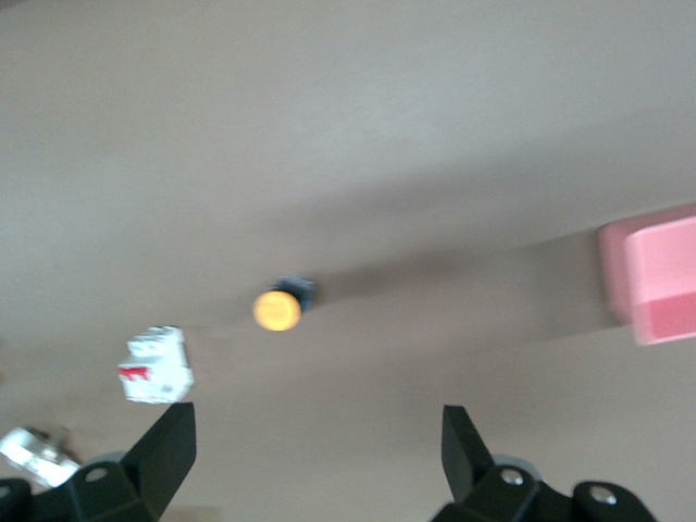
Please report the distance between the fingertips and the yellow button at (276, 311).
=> 24.5 centimetres
